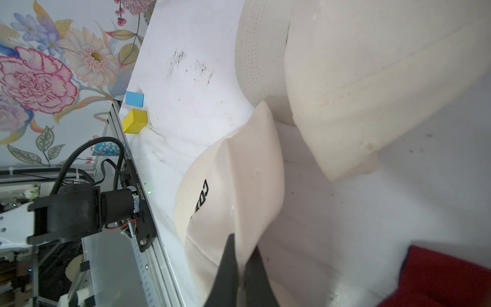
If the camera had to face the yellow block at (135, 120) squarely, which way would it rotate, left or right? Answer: left
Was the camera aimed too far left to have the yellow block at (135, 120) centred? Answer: no
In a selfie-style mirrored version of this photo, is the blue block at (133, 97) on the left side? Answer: no
